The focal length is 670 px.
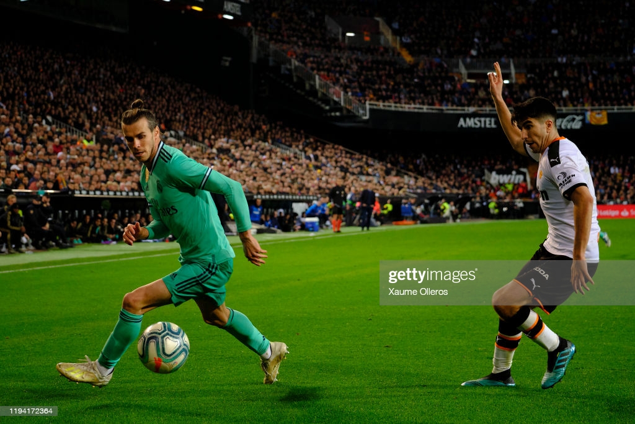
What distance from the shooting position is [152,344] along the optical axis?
5.00m

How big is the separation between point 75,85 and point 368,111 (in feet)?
75.2

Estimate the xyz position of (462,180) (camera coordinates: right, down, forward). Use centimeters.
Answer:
(1115, -243, 5169)

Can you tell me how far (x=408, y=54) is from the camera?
57188 mm

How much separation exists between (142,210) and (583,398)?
19.3 metres

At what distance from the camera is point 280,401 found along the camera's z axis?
4.94 meters

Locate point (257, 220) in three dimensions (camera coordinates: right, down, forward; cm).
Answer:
(-226, 33, 2541)

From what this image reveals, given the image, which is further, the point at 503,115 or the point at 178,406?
the point at 503,115

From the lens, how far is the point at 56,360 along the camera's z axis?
626 cm

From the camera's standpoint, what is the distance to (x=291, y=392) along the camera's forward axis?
17.1 ft

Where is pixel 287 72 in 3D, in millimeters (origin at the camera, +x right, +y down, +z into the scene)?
(-1919, -8864, 42844)

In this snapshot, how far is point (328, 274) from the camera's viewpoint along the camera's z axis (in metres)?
13.5

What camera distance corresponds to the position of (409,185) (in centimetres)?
4481

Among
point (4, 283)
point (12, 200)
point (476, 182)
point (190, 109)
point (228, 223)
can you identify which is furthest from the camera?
point (476, 182)

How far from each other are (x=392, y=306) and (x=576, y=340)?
2926 millimetres

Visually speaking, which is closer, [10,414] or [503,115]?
[10,414]

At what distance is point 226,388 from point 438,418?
1709mm

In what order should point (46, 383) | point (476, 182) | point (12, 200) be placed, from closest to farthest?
point (46, 383)
point (12, 200)
point (476, 182)

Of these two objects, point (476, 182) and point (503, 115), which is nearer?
point (503, 115)

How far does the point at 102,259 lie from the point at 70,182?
5743 millimetres

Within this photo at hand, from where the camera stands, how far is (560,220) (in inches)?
194

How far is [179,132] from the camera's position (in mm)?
32906

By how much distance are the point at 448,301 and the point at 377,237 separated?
14.3 m
